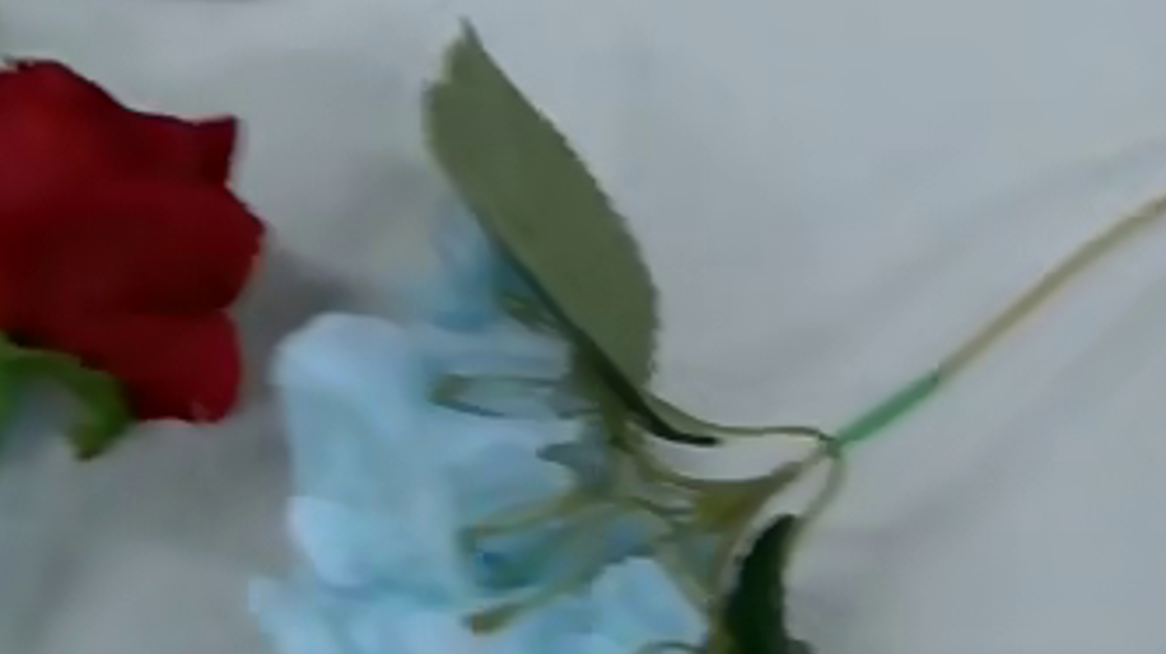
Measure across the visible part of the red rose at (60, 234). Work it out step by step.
Real size ≈ 5.6 cm
Edge pixels: (25, 344), (104, 97)
Apparent size = √((104 - 25)² + (344 - 97)²) = 259 px
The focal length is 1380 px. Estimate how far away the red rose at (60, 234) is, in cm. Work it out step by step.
Distance from the camera = focal length · real size / apparent size = 1380 · 5.6 / 259 = 29.8 cm
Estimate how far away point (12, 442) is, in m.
0.337
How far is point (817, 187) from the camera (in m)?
0.359
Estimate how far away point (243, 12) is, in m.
0.386
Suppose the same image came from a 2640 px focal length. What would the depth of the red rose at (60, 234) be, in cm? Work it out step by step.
Distance from the camera = focal length · real size / apparent size = 2640 · 5.6 / 259 = 57.1 cm
